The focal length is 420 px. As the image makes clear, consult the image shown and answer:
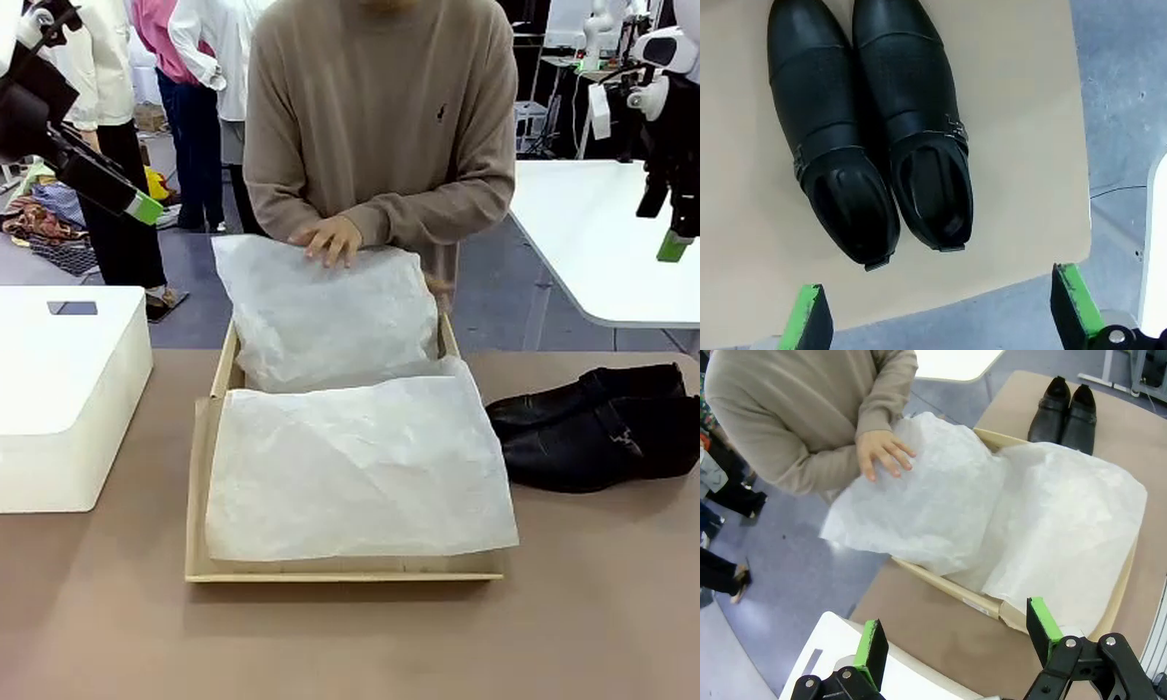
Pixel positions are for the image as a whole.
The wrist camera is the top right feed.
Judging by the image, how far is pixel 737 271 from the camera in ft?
1.516

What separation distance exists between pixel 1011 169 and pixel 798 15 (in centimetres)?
28.0

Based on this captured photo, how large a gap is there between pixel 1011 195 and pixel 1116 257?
55.28 inches

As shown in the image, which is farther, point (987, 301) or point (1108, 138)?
point (987, 301)

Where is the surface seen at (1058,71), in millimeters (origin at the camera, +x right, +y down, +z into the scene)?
(139, -114, 445)

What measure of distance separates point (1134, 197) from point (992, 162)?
135.1 centimetres

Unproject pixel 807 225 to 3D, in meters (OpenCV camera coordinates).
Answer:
(-0.141, 0.058, 0.457)

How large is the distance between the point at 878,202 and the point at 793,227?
0.478ft

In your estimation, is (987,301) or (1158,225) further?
(987,301)

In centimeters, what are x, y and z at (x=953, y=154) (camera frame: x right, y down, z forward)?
(1.7, -1.8, 36.2)

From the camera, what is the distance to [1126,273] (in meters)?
1.704

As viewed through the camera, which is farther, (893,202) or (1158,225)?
(1158,225)

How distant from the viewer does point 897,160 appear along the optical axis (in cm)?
34.9

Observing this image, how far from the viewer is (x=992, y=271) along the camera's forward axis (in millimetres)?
516

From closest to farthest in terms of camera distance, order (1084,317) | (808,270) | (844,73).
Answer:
(1084,317)
(844,73)
(808,270)

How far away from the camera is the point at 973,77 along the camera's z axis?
43.2 cm

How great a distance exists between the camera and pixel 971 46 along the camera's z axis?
420mm

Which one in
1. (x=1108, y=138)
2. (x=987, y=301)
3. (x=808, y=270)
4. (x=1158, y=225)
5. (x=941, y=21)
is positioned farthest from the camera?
(x=987, y=301)

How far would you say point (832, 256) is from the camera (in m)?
0.474

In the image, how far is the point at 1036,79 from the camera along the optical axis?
0.444 m

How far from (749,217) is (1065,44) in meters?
0.402

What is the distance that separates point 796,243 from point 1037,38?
0.352 metres

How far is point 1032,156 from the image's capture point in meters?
0.473
